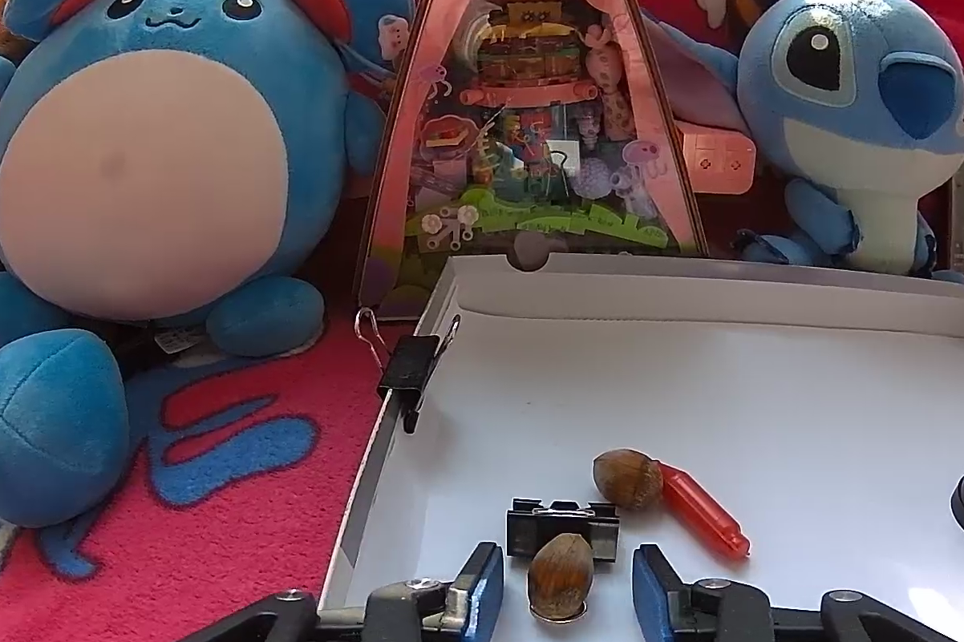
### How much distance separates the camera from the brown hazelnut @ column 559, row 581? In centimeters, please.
Somewhere near 15.7 centimeters.

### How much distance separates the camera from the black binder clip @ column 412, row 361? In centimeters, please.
Somewhere near 20.4 centimeters.

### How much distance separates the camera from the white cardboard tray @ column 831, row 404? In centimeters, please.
Somewhere near 24.5 centimeters.

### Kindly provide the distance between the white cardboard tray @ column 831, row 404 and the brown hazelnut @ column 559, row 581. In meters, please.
Looks like 0.154 meters.

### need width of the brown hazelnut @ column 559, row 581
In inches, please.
Probably around 0.7 inches.

